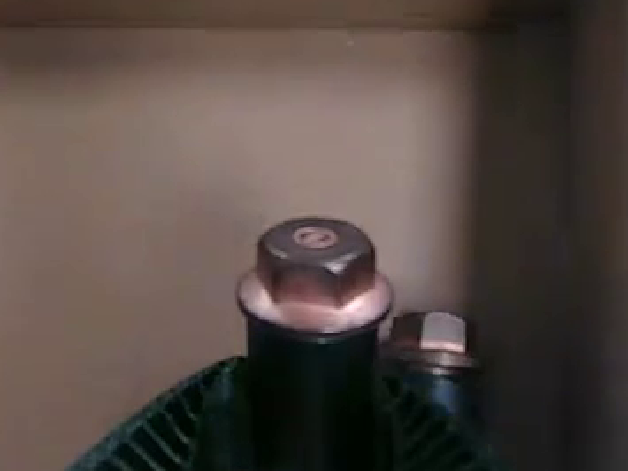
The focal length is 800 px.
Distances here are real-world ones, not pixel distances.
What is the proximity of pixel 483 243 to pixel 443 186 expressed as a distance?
0.01 metres

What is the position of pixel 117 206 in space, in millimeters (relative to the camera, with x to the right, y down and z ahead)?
(-44, -7, 182)

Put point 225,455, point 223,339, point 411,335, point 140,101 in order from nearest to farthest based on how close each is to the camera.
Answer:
point 225,455
point 411,335
point 223,339
point 140,101

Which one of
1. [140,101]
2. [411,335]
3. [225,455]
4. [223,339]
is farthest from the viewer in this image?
[140,101]

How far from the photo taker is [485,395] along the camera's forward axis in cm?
15.3

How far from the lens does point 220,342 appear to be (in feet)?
0.55

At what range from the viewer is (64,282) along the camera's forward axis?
178 millimetres

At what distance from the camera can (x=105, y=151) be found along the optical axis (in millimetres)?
187

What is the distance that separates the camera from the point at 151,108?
7.39 inches

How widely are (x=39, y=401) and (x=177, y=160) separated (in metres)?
0.06

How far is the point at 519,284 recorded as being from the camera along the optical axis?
158mm

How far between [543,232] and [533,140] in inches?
0.81

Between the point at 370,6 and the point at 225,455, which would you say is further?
the point at 370,6

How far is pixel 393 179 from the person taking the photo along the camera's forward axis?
17.1 centimetres

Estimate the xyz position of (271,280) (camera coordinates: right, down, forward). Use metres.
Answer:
(-0.006, 0.007, 0.116)

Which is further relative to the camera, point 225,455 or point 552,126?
point 552,126

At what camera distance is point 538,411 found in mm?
149

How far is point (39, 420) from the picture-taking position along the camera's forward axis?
169mm

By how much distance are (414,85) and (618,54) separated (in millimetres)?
49

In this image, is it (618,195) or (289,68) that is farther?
(289,68)

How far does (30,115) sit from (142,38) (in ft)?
0.11

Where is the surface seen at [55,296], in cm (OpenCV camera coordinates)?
(-5.7, 1.4, 17.7)

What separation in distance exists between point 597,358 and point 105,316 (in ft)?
0.33
